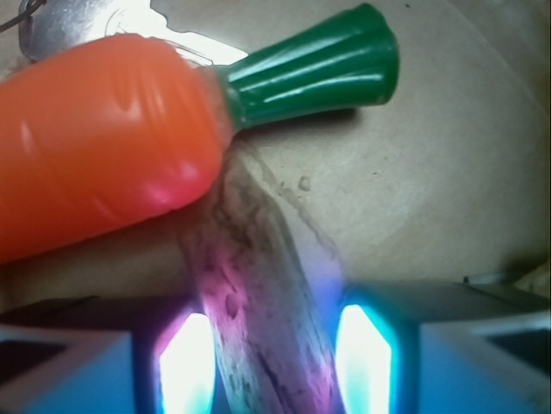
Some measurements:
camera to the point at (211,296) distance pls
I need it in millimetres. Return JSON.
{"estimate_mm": 63}
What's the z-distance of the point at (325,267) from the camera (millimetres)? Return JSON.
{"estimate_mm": 61}
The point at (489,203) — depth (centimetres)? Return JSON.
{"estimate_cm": 6.3}
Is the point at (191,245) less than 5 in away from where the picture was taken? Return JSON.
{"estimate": true}
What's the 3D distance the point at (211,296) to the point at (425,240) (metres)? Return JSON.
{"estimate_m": 0.049}
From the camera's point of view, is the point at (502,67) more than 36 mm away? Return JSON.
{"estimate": true}
